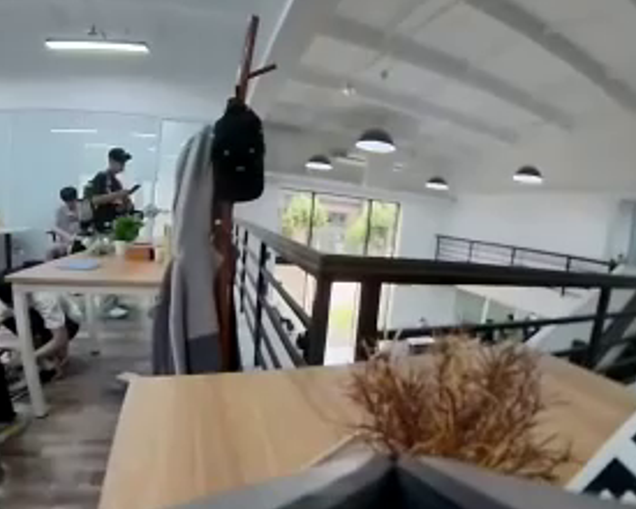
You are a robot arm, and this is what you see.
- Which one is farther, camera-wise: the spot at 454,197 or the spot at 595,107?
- The spot at 454,197 is deeper.
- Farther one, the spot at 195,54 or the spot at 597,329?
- I'd go with the spot at 195,54.
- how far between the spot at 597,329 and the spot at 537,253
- Close to 4.65 metres.
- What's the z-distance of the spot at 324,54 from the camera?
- Roughly 4.44 metres.
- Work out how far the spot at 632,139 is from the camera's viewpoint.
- 4.14 metres.
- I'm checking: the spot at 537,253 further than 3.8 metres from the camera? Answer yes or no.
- Yes
